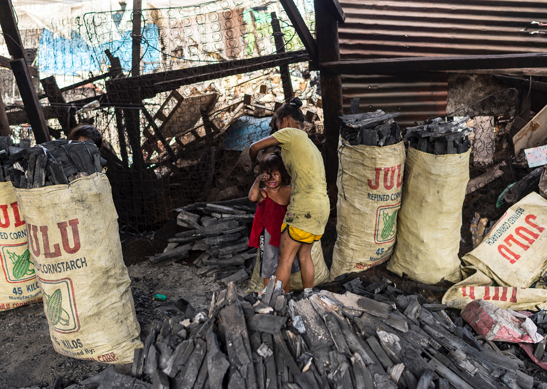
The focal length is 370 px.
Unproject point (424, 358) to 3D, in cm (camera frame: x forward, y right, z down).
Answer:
(262, 106, 115)

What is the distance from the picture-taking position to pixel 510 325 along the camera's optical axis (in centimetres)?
331

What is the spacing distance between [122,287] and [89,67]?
3.74 m

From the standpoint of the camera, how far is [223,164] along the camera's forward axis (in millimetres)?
5285

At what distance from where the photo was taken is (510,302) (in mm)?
3801

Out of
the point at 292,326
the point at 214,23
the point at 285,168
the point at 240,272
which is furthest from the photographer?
the point at 214,23

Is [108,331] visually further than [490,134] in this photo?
No

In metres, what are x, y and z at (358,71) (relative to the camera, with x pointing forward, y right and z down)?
(4.55, 1.03, -1.50)

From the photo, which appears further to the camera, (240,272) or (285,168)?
(240,272)

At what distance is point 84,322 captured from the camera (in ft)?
9.76

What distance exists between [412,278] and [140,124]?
3.99 m

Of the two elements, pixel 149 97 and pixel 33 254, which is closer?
pixel 33 254

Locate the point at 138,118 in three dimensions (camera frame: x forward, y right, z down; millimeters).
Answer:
(5098, -1838, -1041)

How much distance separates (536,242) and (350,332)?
2641mm

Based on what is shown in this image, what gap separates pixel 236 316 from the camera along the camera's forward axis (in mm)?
2553

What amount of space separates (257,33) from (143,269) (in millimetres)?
3662

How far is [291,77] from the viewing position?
217 inches

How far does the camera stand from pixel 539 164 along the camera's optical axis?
4715 mm

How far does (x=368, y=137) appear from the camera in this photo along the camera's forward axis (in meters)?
3.69

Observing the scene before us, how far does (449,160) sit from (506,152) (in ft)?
8.29

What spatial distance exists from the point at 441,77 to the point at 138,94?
14.5 feet

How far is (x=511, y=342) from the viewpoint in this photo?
3375 millimetres

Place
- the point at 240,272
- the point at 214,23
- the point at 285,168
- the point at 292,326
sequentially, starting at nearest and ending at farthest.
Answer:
the point at 292,326 < the point at 285,168 < the point at 240,272 < the point at 214,23
